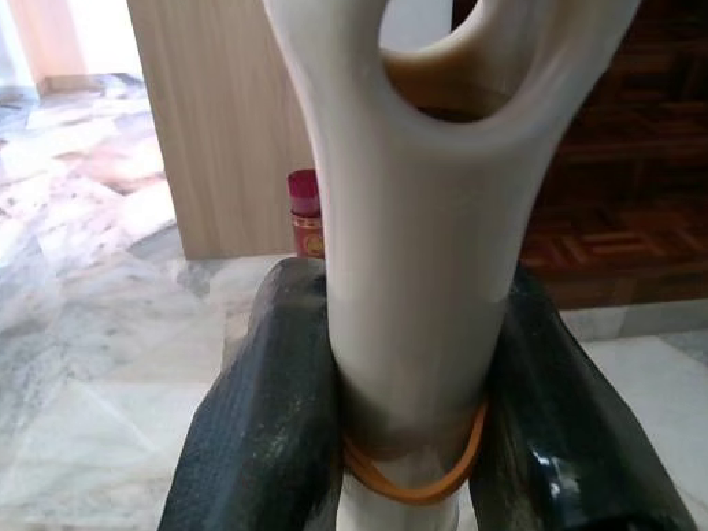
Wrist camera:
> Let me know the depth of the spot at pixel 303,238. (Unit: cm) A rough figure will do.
129 centimeters.
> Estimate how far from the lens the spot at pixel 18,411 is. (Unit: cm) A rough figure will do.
110 centimeters.
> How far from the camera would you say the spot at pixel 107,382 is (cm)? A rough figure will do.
116 centimeters.
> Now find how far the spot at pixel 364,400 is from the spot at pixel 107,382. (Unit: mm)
1228 millimeters.
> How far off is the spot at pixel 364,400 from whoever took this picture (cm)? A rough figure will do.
7 centimeters.
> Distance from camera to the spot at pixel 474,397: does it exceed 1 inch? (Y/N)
Y.
